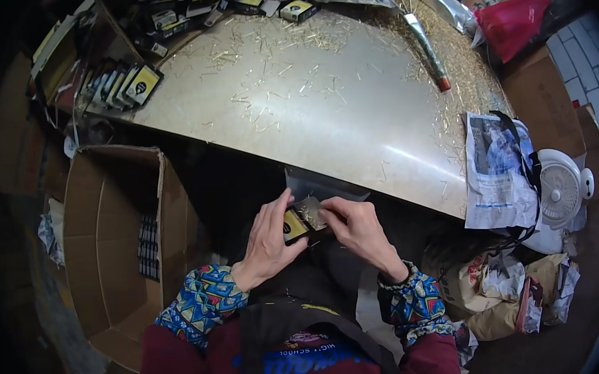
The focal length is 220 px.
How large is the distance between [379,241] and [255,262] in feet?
0.62

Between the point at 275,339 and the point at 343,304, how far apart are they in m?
0.28

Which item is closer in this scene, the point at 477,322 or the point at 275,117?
the point at 275,117

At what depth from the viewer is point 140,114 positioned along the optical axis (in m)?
0.32

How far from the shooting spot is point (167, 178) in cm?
38.1

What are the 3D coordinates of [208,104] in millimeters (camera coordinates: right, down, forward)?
(-160, -144, 337)

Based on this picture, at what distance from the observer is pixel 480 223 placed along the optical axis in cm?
34.8

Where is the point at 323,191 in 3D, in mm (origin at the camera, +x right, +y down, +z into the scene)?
(42, 7, 377)

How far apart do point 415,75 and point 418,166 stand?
0.21 metres

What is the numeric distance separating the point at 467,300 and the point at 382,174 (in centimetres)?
75.5

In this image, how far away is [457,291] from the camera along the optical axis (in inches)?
24.28

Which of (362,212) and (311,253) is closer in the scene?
(362,212)

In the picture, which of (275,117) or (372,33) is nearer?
(275,117)

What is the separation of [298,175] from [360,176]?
0.10 meters

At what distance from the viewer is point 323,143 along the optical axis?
349 mm

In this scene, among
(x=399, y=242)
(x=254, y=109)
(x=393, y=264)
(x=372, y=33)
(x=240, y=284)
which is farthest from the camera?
(x=399, y=242)

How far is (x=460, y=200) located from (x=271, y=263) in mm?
397

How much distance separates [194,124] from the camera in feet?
1.08

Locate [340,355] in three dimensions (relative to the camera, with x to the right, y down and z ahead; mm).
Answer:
(48, 214, 210)

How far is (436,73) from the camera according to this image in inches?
14.74

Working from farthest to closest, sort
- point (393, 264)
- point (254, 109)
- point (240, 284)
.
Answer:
point (254, 109), point (240, 284), point (393, 264)

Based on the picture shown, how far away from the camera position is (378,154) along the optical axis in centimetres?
36.0

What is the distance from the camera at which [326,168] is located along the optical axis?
34.6cm
